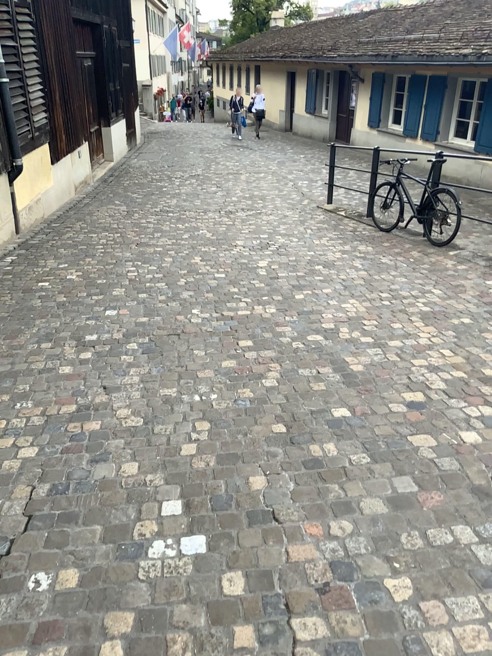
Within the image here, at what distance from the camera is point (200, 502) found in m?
2.14

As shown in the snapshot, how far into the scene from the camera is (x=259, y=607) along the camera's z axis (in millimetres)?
1670

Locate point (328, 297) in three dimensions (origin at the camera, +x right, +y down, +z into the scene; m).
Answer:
(0.68, -0.19, 4.42)

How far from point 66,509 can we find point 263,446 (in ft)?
2.92

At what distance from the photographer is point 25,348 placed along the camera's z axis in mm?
3613

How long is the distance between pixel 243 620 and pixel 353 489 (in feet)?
2.45

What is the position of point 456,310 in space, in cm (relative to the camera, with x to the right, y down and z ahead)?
(160, -8, 413)

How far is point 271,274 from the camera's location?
494cm

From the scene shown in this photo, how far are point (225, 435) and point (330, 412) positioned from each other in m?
0.57

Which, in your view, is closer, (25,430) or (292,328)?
(25,430)

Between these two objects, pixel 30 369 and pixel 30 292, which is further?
pixel 30 292

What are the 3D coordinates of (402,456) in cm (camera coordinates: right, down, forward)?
(69, 60, 240)

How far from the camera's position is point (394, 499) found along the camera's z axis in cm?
212

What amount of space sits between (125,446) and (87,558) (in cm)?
70

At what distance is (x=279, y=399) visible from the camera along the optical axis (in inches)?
115

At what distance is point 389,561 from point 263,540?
43cm

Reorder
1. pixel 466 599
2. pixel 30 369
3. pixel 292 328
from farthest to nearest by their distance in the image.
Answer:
pixel 292 328 → pixel 30 369 → pixel 466 599

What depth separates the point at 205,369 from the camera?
3.31 meters

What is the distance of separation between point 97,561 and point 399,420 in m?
1.55

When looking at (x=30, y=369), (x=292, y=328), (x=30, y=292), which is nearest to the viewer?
(x=30, y=369)

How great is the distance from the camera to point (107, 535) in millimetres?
1970

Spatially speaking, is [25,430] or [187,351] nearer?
[25,430]

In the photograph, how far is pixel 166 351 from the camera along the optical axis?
3.56 meters
